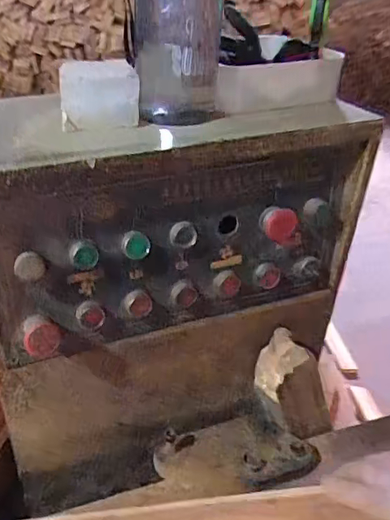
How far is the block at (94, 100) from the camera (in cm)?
48.0
